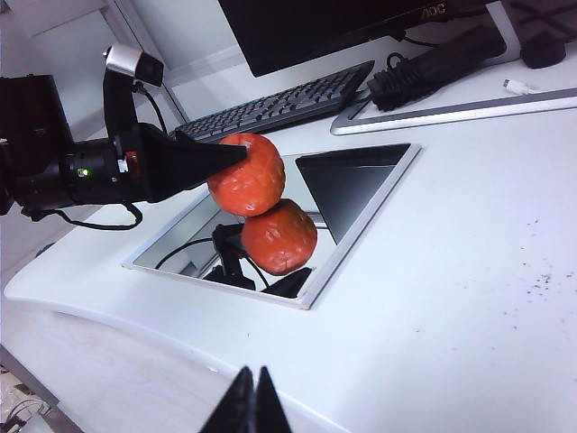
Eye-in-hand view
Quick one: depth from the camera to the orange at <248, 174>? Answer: Roughly 34.5 cm from the viewpoint.
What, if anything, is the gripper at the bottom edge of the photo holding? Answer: The gripper at the bottom edge isn't holding anything.
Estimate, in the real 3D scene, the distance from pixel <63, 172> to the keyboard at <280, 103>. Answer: About 36.8 cm.
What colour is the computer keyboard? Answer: The keyboard is black.
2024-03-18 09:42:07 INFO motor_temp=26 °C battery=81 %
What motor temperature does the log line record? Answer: The log line records a motor temperature of 26 °C.
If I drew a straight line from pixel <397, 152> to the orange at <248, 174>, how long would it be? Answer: Roughly 14.0 cm.
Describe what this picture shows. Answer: A black robot arm reaches over a white table towards two round orange-red fruits at a rectangular opening in the tabletop, with a keyboard and a monitor behind.
